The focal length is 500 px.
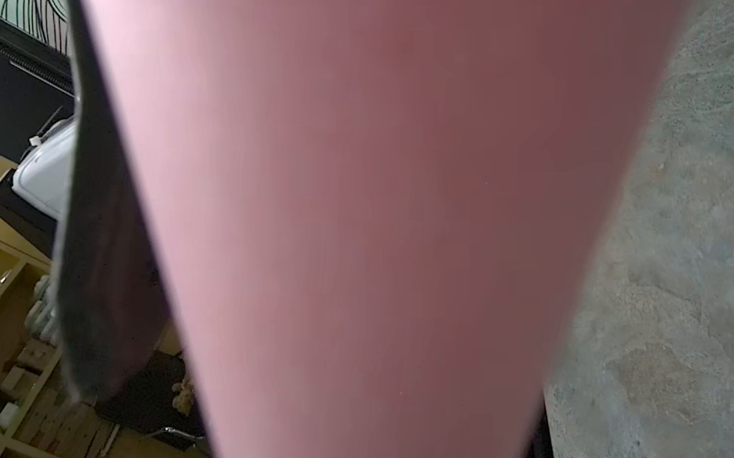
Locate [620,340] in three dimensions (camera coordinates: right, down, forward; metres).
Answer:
(0.166, 0.065, 0.360)

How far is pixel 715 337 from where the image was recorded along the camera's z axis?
305 mm

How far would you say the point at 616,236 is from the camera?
1.293ft

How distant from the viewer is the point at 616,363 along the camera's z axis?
0.357 meters

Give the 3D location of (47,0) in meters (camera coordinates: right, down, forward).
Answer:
(-0.438, -0.291, 0.627)

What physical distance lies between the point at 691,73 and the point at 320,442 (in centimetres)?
43.4

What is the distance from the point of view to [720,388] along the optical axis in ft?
0.965

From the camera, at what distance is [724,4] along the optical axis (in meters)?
0.386

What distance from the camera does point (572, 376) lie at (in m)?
0.383

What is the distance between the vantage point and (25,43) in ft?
2.146

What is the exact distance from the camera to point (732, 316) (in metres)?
0.301

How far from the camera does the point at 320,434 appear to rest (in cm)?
6.7

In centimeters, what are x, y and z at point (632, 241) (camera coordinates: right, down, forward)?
(18.9, 0.5, 38.1)
